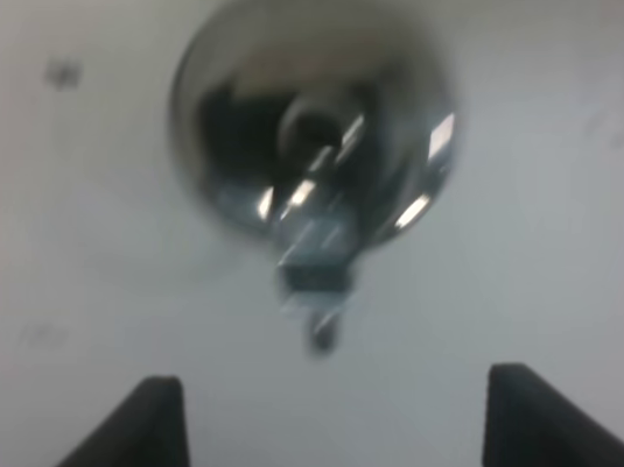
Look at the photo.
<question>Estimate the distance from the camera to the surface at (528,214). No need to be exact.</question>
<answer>It's about 0.28 m away.</answer>
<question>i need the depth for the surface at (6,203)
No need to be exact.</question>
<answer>Somewhere near 0.27 m.</answer>
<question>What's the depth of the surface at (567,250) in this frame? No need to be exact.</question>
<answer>About 0.28 m.</answer>
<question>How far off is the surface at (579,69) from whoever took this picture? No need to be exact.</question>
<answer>Close to 0.27 m.</answer>
